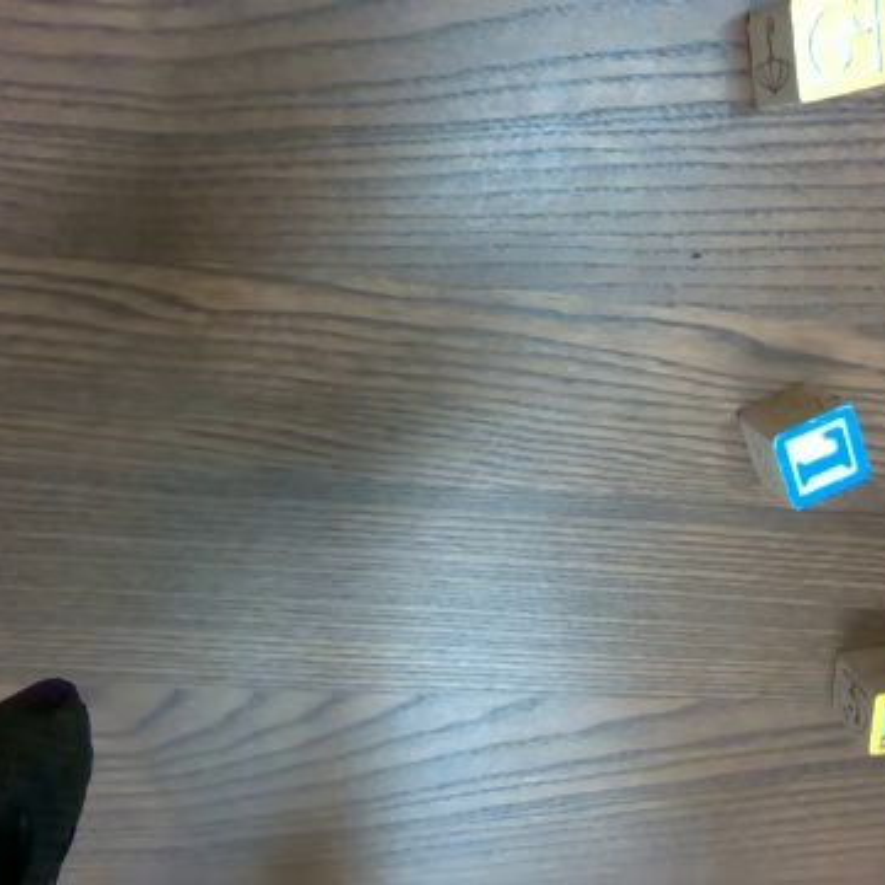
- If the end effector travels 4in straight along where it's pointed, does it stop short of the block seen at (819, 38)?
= Yes.
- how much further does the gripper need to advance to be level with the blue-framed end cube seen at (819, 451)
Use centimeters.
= 17.5
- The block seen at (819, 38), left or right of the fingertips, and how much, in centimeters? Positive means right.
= 9.6
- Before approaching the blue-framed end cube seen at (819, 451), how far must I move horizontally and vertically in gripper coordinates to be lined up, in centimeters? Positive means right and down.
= (11.3, 5.1)
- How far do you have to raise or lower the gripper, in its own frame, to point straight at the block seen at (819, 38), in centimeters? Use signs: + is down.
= -7.7
